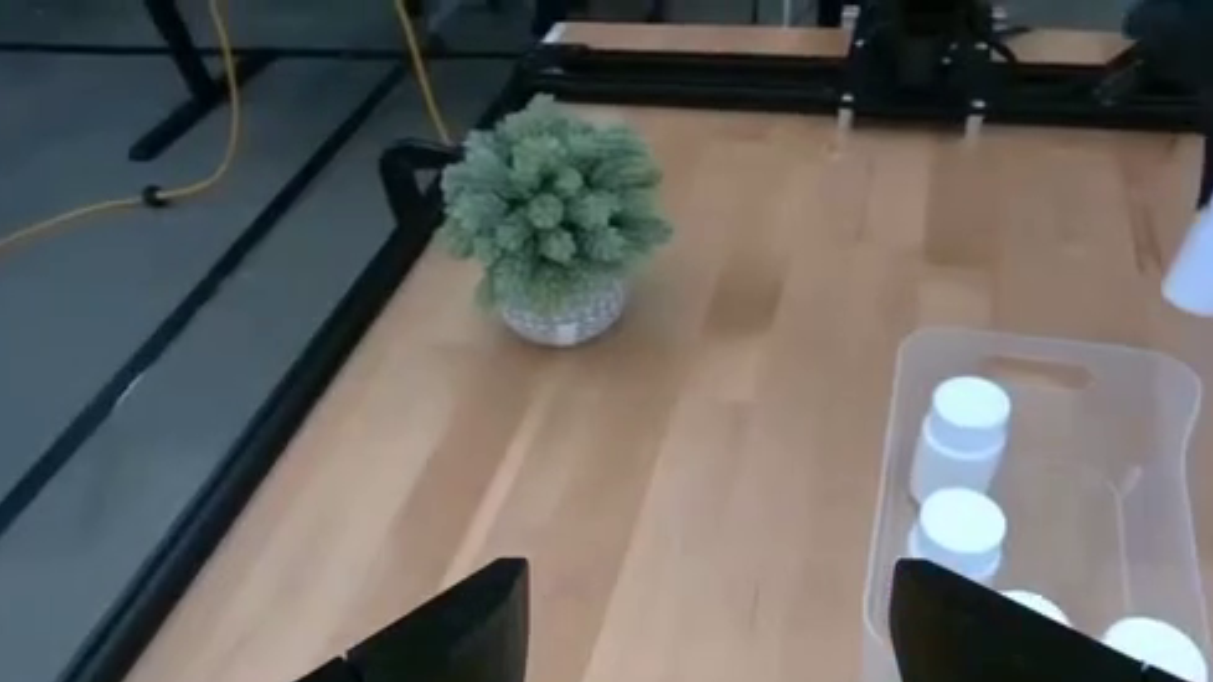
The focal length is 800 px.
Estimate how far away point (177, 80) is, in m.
3.361
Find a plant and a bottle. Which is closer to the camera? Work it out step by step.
Plant: at (551, 182), depth ≈ 48.7 cm
Bottle: at (971, 407), depth ≈ 40.4 cm
Depths: 40.4 < 48.7
Closer to the camera: bottle
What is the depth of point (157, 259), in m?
2.458
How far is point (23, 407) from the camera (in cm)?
204.7
